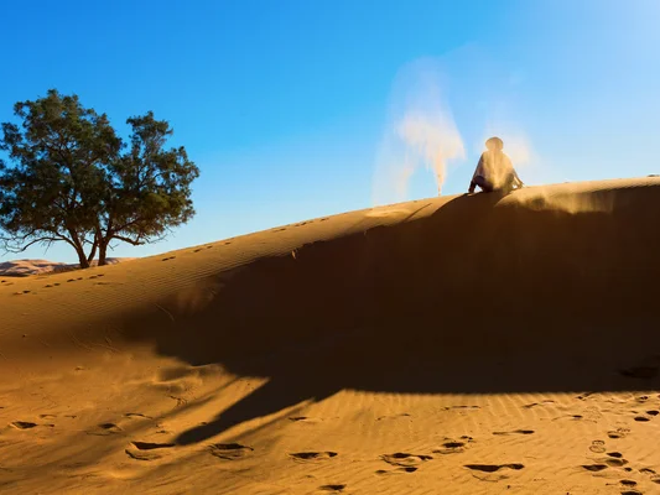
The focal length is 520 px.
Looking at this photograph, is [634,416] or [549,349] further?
[549,349]

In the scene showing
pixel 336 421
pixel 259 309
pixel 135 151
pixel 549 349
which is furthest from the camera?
pixel 135 151

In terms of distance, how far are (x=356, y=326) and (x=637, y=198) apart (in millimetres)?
5538

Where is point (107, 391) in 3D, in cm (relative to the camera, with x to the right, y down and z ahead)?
(-256, 166, 598)

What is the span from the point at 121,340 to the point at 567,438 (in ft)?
19.1

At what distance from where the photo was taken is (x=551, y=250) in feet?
28.6

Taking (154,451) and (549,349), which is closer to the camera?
(154,451)

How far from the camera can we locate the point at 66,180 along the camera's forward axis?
21.5m

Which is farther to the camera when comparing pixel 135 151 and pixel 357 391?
pixel 135 151

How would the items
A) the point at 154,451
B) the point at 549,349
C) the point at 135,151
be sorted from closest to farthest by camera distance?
1. the point at 154,451
2. the point at 549,349
3. the point at 135,151

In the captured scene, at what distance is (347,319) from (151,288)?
343 cm

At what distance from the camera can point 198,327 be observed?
7809 mm

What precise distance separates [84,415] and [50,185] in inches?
745

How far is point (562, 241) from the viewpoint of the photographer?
28.8ft

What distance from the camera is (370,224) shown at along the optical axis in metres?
10.0

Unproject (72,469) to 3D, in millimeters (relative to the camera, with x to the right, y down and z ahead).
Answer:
(-1945, 1678, 3924)

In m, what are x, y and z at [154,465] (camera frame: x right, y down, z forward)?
(-1.35, 1.68, 4.00)

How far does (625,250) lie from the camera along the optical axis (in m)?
8.61

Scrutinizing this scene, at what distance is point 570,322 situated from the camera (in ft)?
25.1

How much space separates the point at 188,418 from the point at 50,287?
5.66m

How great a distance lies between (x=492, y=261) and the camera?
875 centimetres

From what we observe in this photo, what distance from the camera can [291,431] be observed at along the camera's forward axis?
190 inches

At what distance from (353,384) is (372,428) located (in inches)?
53.8
